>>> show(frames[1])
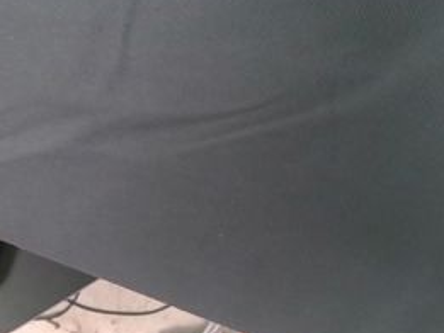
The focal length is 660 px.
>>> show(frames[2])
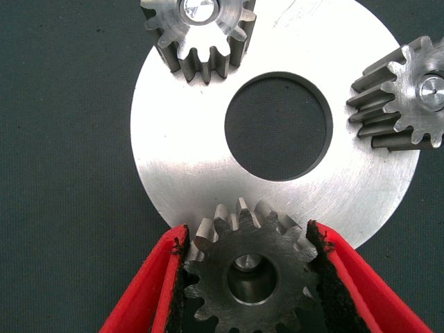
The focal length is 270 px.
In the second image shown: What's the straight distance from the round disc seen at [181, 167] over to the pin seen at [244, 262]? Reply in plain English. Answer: From the round disc seen at [181, 167] to the pin seen at [244, 262] it is 5.2 cm.
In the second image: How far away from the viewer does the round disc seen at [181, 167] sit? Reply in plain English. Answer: By my estimate, the round disc seen at [181, 167] is 12.2 cm from the camera.
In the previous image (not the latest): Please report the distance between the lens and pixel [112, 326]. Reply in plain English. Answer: The range from the camera to pixel [112, 326] is 136.8 cm.
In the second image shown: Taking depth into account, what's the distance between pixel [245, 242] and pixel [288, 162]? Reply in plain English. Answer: From pixel [245, 242] to pixel [288, 162] it is 6.2 cm.
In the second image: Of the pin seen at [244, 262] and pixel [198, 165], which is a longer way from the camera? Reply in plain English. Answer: Comparing the pin seen at [244, 262] with pixel [198, 165], the object at greater depth is pixel [198, 165].
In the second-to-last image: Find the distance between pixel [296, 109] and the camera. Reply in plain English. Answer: The image puts pixel [296, 109] at a depth of 22.5 cm.
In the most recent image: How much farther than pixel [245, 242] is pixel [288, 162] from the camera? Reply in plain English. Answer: From the camera, pixel [288, 162] is more distant than pixel [245, 242] by 5.1 cm.
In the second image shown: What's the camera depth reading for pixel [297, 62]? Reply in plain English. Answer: The distance from the camera to pixel [297, 62] is 12.2 cm.
